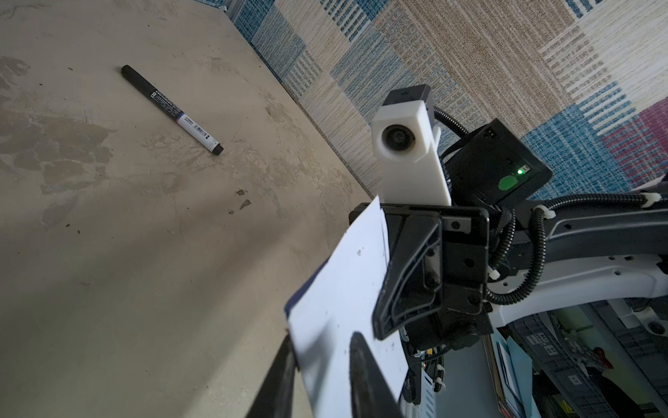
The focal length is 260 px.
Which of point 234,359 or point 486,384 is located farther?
point 486,384

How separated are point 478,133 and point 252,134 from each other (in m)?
0.34

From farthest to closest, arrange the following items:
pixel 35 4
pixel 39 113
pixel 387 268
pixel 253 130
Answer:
pixel 253 130, pixel 35 4, pixel 39 113, pixel 387 268

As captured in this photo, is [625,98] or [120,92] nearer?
[120,92]

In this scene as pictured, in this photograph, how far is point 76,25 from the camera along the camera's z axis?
29.5 centimetres

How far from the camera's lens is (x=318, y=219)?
0.46 meters

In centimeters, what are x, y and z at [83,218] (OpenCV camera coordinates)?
(-21.3, 0.7, 21.0)

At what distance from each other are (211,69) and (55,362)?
44.0 cm

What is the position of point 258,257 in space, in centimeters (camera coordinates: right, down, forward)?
(-9.5, 5.6, 32.1)

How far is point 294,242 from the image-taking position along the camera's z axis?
382 mm

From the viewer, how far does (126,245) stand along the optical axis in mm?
224

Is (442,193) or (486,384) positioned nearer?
(442,193)

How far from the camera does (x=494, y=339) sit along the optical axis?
683 mm

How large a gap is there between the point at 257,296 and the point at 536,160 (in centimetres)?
30.1

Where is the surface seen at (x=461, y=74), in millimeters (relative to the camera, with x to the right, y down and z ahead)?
(268, -265, 537)

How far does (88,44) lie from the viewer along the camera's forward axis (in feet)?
0.96

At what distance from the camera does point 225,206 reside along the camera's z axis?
0.32m

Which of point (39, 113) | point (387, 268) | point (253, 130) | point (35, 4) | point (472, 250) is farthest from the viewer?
point (253, 130)

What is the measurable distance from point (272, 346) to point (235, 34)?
0.64 meters

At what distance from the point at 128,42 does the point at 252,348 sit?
0.41 meters

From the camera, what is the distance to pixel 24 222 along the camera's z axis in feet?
0.60

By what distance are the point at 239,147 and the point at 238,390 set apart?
300mm

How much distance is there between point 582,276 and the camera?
13.27 inches
